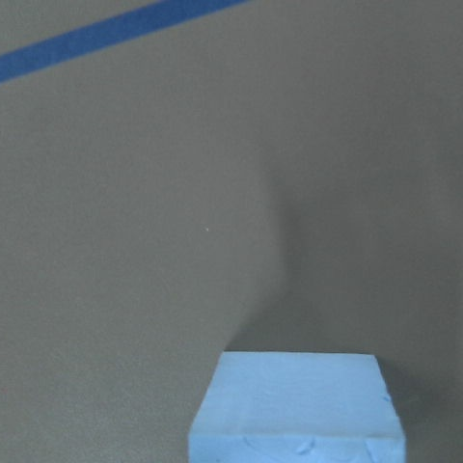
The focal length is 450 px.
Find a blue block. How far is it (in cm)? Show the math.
Position in the image: (276, 407)
Edges: (201, 407), (393, 407)
Size in pixels = 393 − 201 = 192 px
Real size ≈ 5.8 cm
Distance from the camera = focal length × real size ÷ size in pixels = 450 × 5.8 ÷ 192 = 13.6 cm
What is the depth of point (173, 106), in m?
0.174
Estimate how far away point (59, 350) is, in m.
0.190
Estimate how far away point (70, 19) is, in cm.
17.1
